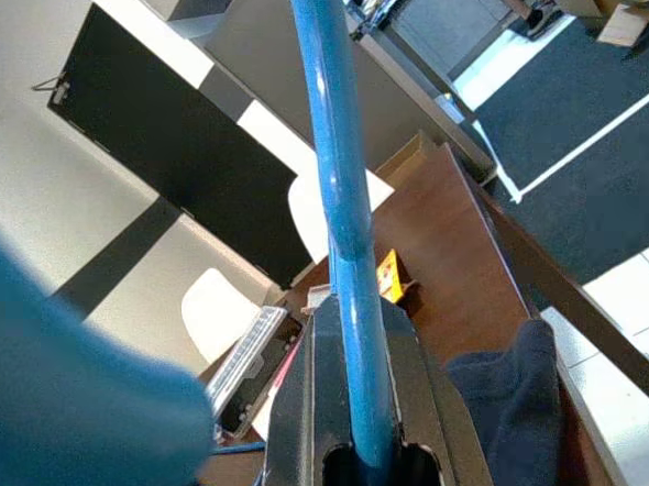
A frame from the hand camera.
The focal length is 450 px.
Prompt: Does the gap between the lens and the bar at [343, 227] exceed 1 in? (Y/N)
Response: Y

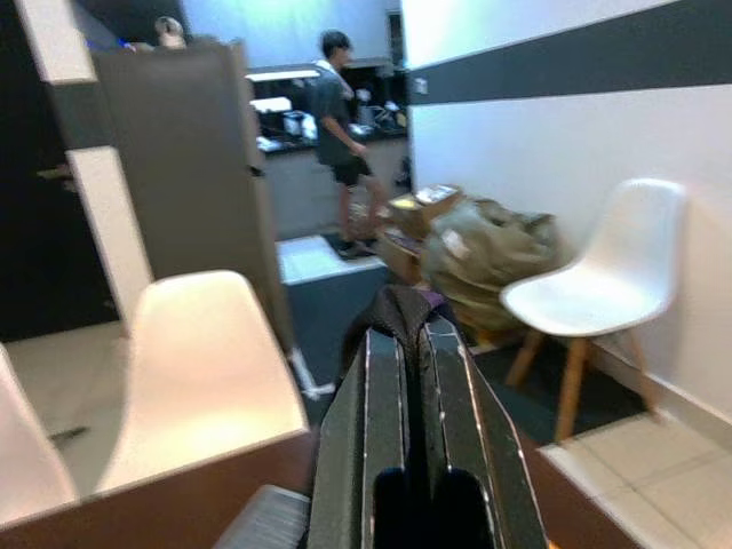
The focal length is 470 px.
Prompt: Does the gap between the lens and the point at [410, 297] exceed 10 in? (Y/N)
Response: N

